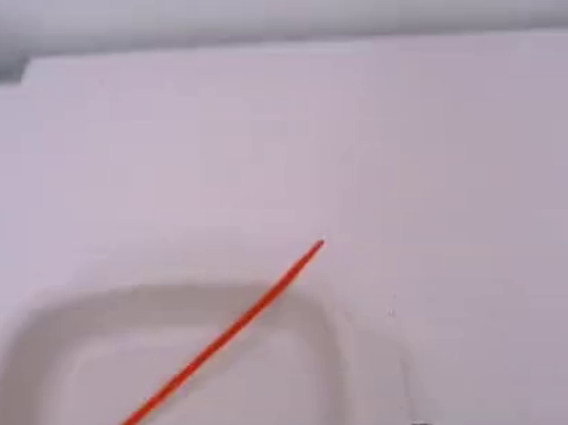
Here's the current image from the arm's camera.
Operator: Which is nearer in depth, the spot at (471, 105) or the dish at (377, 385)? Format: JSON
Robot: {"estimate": "dish at (377, 385)"}
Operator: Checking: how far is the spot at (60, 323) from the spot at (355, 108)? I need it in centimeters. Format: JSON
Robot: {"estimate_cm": 26.7}
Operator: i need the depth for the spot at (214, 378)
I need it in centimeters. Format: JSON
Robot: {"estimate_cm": 30.7}
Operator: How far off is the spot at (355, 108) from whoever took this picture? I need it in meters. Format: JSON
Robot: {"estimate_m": 0.435}
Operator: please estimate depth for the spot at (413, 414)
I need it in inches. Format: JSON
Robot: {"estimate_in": 11.5}
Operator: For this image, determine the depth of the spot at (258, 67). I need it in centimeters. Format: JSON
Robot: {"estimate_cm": 46.7}
